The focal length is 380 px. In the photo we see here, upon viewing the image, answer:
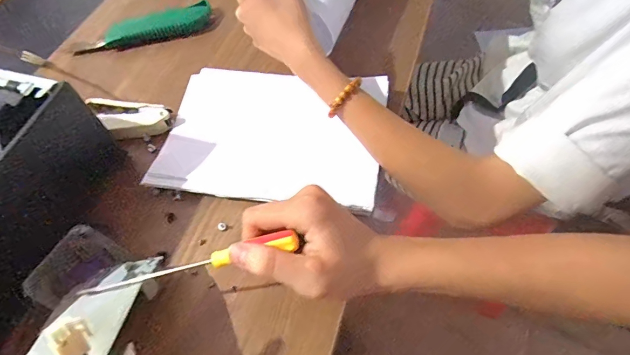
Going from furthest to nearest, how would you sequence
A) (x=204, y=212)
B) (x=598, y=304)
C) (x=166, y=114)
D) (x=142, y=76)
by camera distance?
(x=142, y=76) → (x=166, y=114) → (x=204, y=212) → (x=598, y=304)

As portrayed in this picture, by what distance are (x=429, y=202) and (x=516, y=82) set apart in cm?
35.2

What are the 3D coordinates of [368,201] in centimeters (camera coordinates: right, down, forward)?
(4.7, 2.1, 32.8)

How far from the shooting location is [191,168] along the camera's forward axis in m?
0.356

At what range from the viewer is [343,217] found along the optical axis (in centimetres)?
26.2

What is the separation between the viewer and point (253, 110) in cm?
38.5

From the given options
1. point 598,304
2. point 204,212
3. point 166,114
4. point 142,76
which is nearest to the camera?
point 598,304

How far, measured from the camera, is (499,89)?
616mm

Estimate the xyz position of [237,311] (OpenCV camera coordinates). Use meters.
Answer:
(-0.061, 0.106, 0.298)

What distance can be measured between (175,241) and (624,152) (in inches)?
14.25

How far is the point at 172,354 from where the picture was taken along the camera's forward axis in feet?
1.004

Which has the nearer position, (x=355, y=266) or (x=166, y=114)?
(x=355, y=266)

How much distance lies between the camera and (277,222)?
25.6cm

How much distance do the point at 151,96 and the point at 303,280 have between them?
33.2 cm

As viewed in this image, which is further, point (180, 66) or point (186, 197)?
point (180, 66)

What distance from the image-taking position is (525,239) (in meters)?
0.282

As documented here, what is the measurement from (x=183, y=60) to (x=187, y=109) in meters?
0.109

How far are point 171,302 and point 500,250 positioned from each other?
26.0 cm

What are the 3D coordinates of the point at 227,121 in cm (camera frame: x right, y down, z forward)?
(-8.9, -5.7, 38.6)

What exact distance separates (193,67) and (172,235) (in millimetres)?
234

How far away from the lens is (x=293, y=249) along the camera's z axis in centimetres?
24.9

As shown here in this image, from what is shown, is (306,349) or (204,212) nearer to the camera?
(306,349)

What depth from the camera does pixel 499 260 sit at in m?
0.267
